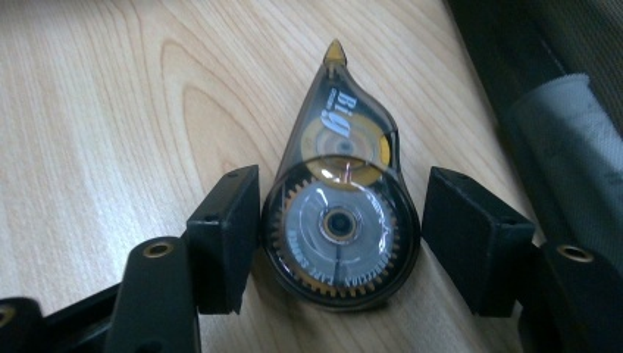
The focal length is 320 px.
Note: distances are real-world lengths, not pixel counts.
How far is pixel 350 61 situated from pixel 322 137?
6.7 cm

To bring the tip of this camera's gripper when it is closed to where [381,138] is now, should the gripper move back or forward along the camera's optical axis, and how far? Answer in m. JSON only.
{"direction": "back", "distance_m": 0.018}

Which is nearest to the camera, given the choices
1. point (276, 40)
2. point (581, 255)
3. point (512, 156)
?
point (581, 255)

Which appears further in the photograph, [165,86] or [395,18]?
[395,18]

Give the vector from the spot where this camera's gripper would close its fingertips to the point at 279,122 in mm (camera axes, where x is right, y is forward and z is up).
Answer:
(-21, 15, 28)

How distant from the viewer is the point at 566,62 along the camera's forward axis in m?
0.146

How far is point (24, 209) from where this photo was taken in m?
0.106

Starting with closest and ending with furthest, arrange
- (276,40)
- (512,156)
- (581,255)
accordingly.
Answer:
1. (581,255)
2. (512,156)
3. (276,40)

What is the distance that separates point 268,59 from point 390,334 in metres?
0.118

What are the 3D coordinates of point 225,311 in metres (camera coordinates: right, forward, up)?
(-0.018, 0.068, -0.029)

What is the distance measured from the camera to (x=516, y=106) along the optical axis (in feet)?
0.404

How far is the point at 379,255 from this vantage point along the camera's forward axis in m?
0.081

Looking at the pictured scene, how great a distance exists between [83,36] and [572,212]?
0.205 m

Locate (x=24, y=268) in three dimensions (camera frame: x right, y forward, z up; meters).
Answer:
(-0.089, 0.099, -0.029)

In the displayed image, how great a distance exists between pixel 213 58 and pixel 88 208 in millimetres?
77

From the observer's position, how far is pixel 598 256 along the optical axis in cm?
6.2

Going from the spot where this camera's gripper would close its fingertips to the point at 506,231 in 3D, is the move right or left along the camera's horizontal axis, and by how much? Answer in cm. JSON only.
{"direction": "right", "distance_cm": 3.1}

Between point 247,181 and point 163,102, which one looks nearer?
point 247,181

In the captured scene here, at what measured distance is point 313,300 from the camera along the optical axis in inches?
3.13

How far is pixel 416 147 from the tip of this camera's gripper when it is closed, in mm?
41

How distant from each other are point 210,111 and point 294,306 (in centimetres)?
8.1

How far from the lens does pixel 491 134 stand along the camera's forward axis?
0.436 feet

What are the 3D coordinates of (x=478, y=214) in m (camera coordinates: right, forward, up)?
(0.037, 0.071, -0.008)

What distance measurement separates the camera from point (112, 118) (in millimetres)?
123

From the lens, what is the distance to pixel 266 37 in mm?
147

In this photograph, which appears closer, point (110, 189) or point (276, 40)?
point (110, 189)
